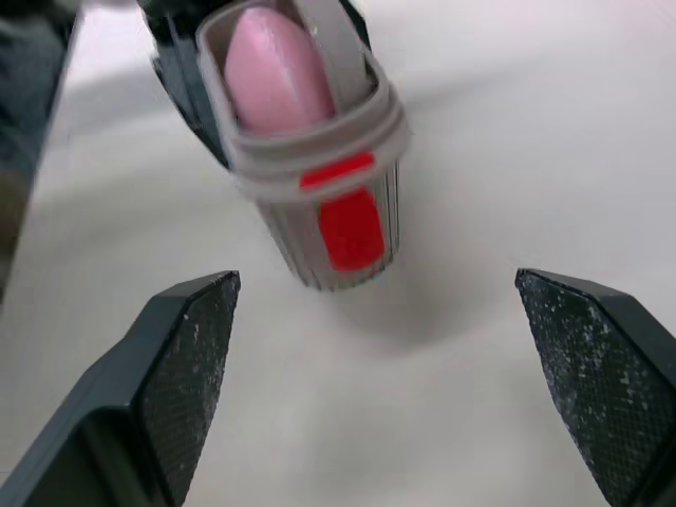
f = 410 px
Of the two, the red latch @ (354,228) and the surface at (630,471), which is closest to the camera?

The surface at (630,471).

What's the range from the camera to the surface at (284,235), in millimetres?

129 millimetres.

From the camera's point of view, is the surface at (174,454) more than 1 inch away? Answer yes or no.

Yes.

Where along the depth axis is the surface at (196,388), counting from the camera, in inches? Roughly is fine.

3 inches.

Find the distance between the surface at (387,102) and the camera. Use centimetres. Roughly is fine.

11 centimetres.

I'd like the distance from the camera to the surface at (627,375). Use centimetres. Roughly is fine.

6 centimetres.

